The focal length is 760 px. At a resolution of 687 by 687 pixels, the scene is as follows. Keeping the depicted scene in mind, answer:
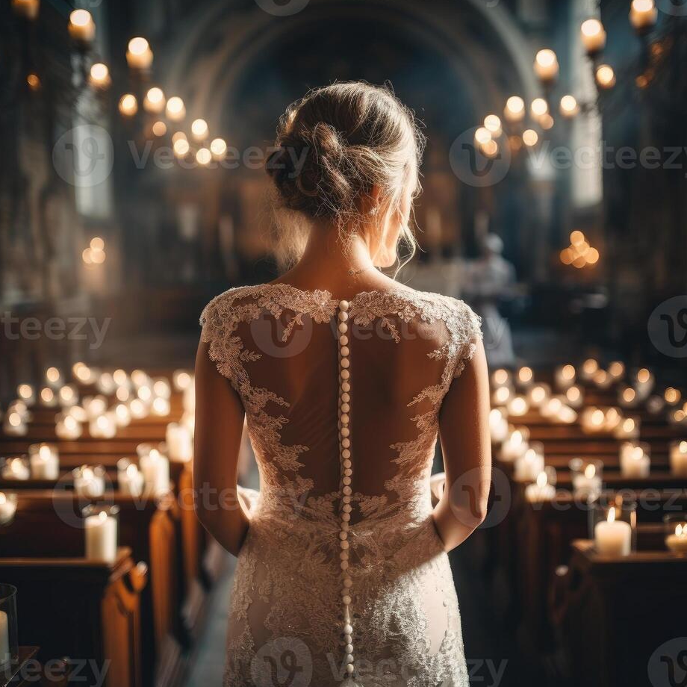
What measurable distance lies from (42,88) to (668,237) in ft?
25.8

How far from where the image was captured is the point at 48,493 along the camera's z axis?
3.05m

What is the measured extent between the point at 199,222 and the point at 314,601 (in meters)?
16.2

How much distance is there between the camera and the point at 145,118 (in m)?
6.49

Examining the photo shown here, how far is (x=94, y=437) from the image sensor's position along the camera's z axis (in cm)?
469

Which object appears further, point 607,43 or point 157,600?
point 607,43

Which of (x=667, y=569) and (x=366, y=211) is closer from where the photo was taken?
(x=366, y=211)

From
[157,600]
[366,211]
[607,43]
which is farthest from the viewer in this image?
[607,43]

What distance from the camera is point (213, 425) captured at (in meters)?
1.69

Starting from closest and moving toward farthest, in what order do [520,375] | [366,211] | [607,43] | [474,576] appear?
[366,211]
[474,576]
[520,375]
[607,43]

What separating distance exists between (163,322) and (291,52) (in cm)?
677

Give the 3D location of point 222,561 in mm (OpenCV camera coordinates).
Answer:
(-810, 1458, 5036)

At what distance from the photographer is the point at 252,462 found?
7.64 metres

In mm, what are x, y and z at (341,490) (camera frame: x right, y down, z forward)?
(-4, 333, 1709)

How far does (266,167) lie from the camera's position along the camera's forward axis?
1687 millimetres

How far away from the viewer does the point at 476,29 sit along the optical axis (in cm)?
1612

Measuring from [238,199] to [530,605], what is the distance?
592 inches

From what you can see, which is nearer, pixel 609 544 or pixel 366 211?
pixel 366 211

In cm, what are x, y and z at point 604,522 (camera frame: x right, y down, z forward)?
(91, 62, 262)

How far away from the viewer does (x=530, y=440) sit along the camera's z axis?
460 centimetres

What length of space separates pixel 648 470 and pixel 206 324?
3.05m

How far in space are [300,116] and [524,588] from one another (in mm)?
2979

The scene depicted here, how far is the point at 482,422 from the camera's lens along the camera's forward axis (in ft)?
5.58
